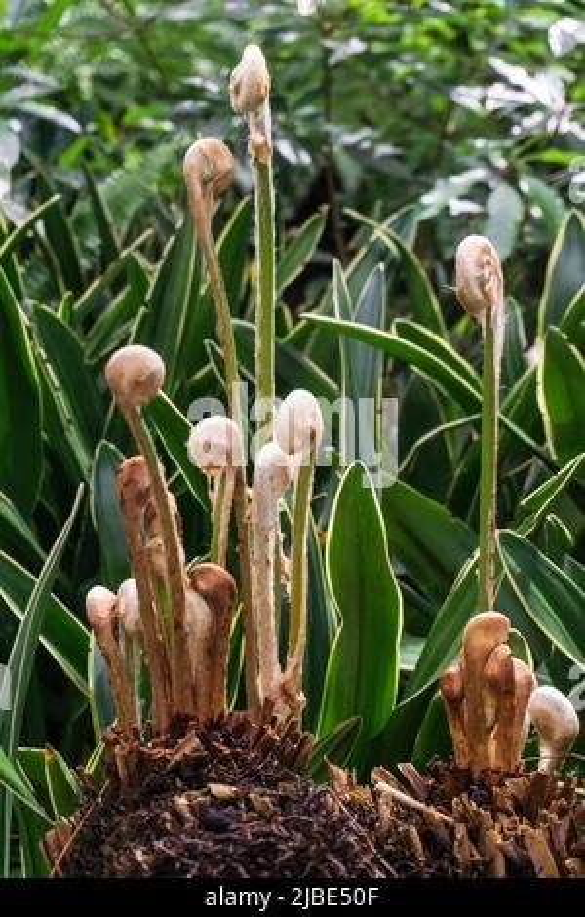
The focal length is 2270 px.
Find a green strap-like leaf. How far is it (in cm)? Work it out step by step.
Location: (361, 611)
Edges: (357, 463), (357, 759)
Size in the image = 759 - 463 = 296 px
True size ≈ 23.1 cm
Depth = focal length * true size / size in the image = 2270 * 23.1 / 296 = 177.2 cm
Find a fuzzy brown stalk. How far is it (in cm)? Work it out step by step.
Location: (203, 203)
Edges: (203, 141), (258, 711)
Size in the image = sqrt((258 - 203)^2 + (711 - 141)^2) = 573 px
True size ≈ 39.1 cm
Depth = focal length * true size / size in the image = 2270 * 39.1 / 573 = 154.9 cm
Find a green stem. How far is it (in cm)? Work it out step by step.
Location: (490, 459)
Edges: (486, 607), (490, 311)
Size in the image = sqrt((490 - 486)^2 + (607 - 311)^2) = 296 px
True size ≈ 20.4 cm
Depth = focal length * true size / size in the image = 2270 * 20.4 / 296 = 156.4 cm
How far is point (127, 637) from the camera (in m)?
1.557
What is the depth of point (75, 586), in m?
2.232
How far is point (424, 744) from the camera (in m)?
1.743
